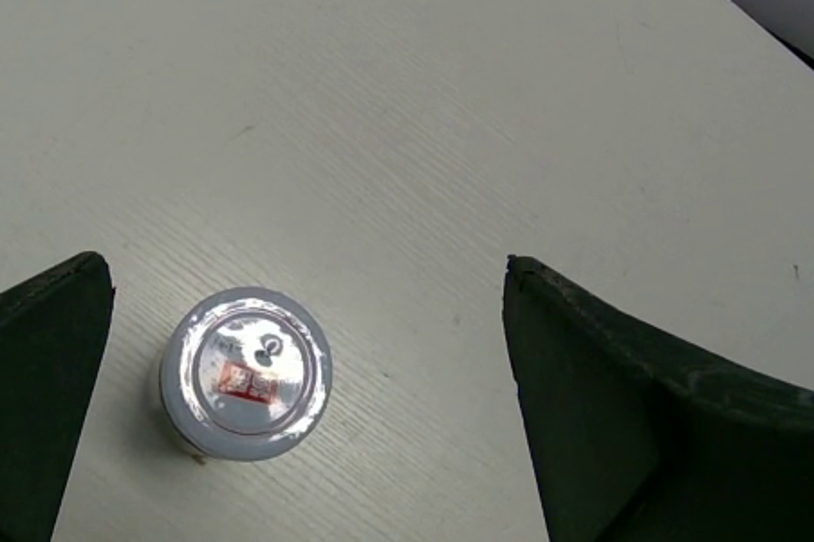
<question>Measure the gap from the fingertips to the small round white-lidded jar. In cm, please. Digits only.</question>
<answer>11.5</answer>
